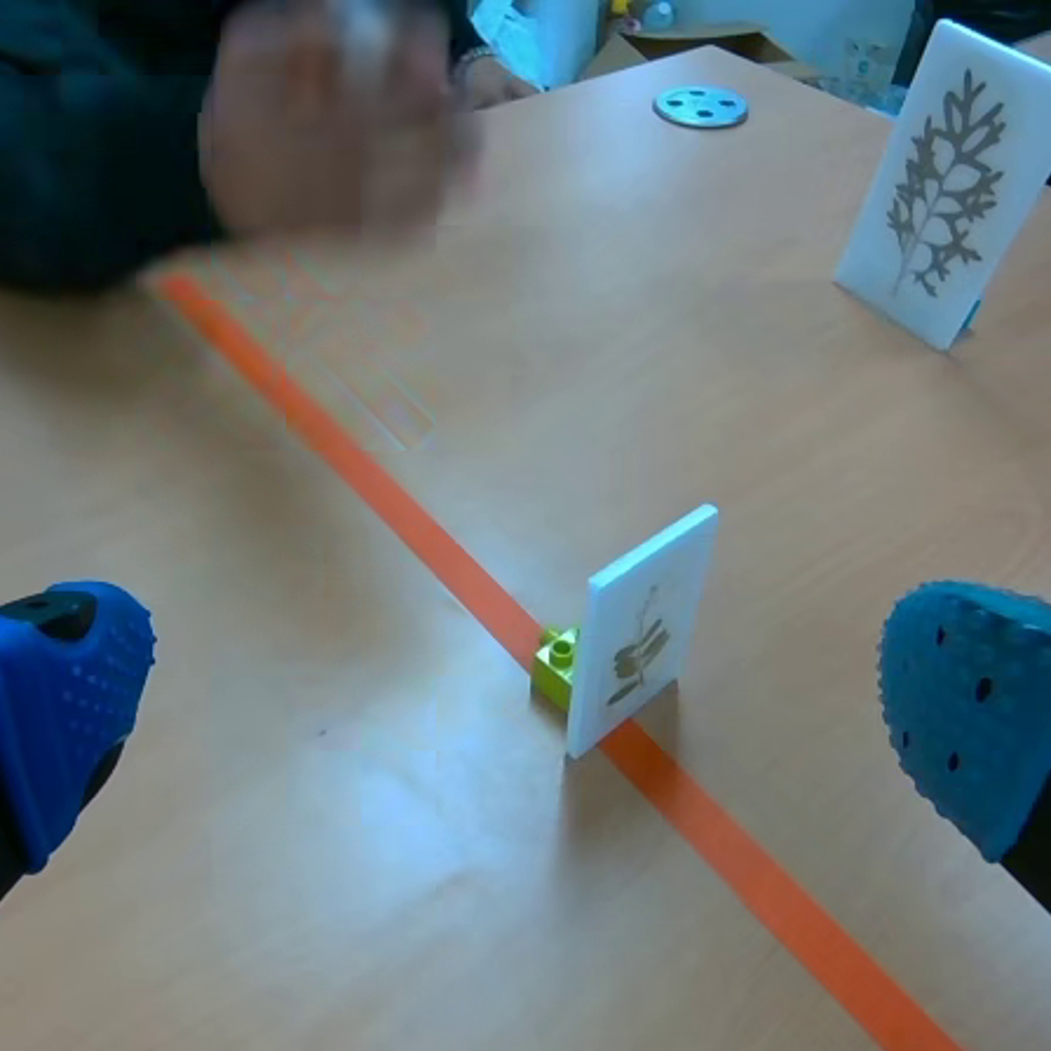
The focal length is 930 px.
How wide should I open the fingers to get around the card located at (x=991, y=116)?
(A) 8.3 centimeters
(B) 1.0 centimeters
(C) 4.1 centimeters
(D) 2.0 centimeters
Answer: (A)
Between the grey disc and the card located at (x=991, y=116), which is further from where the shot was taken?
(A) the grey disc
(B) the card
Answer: (A)
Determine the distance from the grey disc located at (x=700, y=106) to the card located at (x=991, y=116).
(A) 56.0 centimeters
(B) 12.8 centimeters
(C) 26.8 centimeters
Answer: (C)
